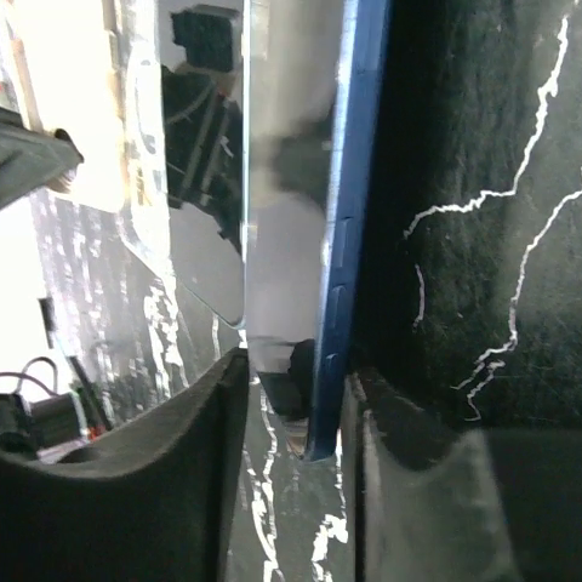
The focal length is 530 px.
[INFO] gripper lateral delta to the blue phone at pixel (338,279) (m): 0.012 to the right
